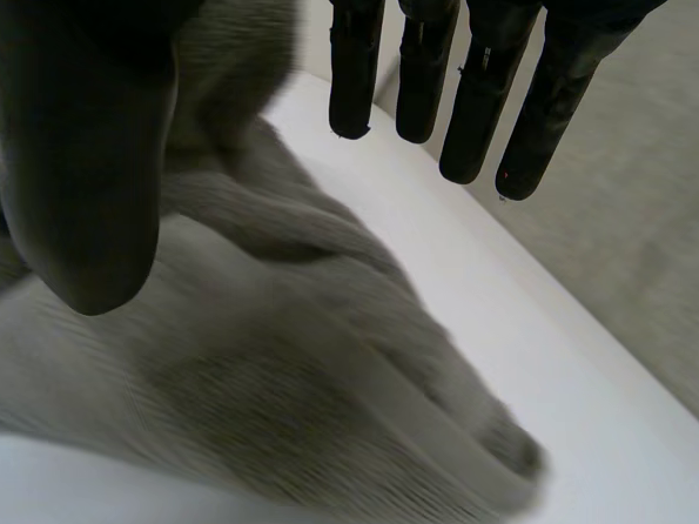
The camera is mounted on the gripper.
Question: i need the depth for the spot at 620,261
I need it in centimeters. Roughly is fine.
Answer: 63 centimeters

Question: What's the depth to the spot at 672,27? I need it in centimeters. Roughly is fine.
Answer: 60 centimeters

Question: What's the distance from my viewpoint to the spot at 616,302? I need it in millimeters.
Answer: 629 millimeters

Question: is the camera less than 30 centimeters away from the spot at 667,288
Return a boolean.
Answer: false

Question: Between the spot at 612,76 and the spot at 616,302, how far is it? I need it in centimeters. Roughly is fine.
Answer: 32 centimeters

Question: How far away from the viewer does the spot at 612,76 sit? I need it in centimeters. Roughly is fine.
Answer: 65 centimeters

